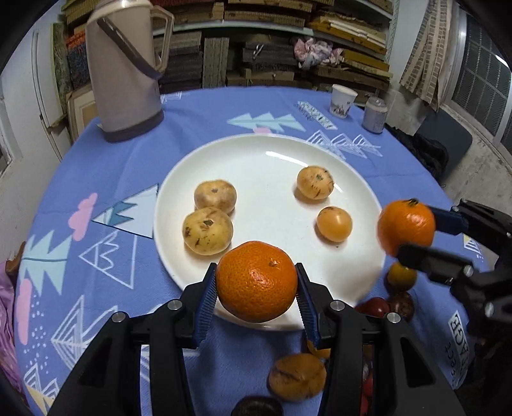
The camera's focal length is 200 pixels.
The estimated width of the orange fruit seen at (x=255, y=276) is 4 cm.
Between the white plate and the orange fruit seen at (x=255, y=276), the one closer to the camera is the orange fruit.
